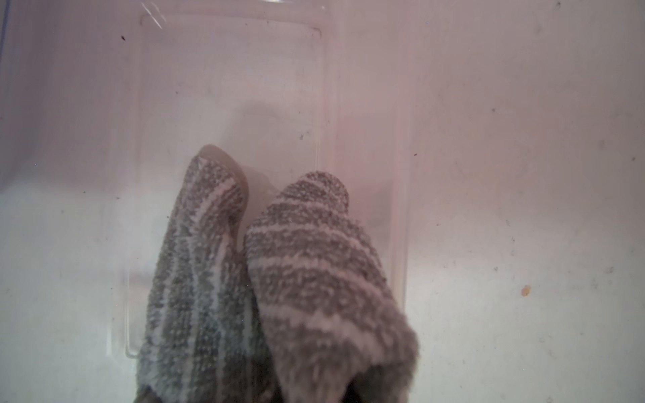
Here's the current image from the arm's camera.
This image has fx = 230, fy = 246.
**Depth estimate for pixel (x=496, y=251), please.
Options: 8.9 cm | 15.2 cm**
15.2 cm

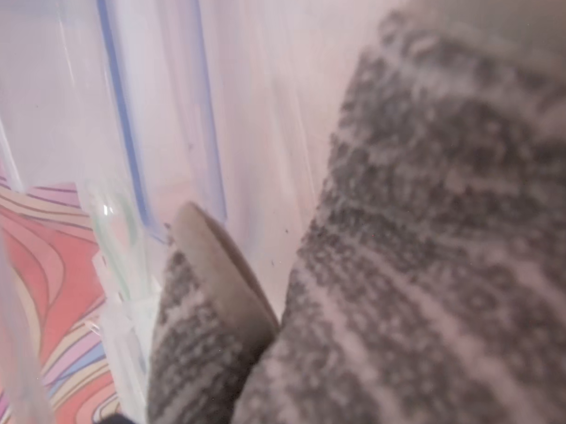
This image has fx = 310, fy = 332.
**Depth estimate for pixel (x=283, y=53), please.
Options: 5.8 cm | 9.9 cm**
9.9 cm

